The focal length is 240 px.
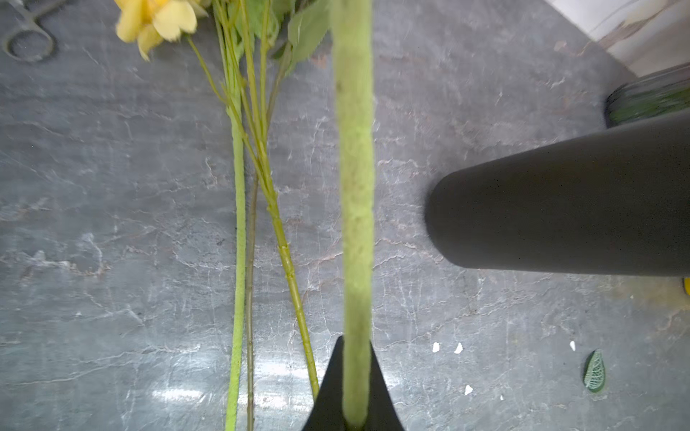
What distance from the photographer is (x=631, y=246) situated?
121mm

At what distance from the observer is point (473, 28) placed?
30.9 cm

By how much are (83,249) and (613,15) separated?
0.740 meters

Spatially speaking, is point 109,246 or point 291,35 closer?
point 109,246

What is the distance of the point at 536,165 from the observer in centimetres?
15.6

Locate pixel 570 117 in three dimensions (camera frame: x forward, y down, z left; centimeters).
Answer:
(36.2, -13.4, -32.9)

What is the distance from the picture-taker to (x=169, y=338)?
0.552ft

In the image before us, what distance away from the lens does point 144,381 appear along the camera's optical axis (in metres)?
0.161

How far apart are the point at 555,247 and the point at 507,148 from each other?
0.196 metres

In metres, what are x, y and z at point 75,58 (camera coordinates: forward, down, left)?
(0.166, -0.100, 0.190)

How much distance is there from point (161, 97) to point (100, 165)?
2.39 inches

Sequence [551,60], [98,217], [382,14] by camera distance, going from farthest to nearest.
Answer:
[551,60]
[382,14]
[98,217]

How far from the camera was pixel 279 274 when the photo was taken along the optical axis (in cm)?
19.7

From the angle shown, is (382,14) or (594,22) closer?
(382,14)

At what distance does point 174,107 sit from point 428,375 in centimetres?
31.0

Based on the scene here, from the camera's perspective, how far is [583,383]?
31.0 centimetres

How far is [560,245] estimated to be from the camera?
14.7cm

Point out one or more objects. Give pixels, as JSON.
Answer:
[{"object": "tall yellow poppy stem", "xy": [354, 186]}]
